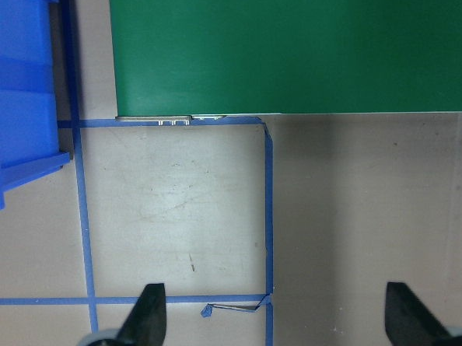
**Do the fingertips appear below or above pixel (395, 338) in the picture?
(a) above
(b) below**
a

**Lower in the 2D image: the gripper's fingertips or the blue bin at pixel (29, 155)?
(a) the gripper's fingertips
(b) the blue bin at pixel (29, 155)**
a

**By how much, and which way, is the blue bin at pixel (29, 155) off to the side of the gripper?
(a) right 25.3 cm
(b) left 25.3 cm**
b

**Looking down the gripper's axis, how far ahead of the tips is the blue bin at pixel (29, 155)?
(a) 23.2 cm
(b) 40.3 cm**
a

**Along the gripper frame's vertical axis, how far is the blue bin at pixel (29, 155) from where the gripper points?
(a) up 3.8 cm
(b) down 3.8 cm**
a

